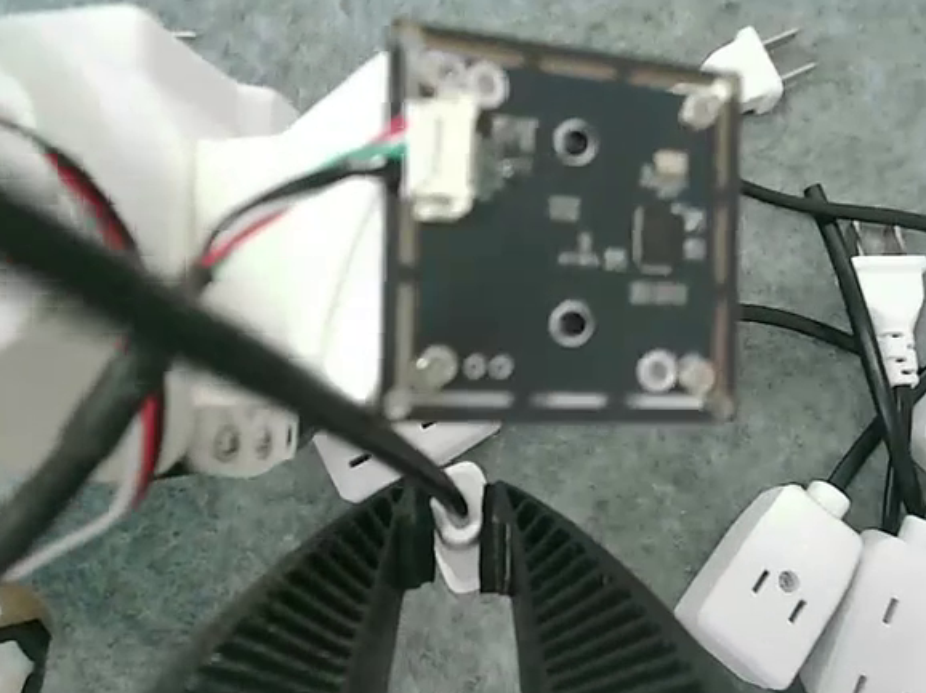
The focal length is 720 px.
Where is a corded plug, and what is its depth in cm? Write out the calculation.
Pixel: (891, 306)
Edges: (889, 255), (889, 384)
Span in pixels = 384 − 255 = 129 px
Actual span ≈ 4.0 cm
Depth = focal length × actual span / span in pixels = 720 × 4.0 / 129 = 22.3 cm
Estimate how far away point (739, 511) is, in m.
0.215
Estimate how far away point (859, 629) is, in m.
0.192
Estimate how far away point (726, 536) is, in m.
0.209
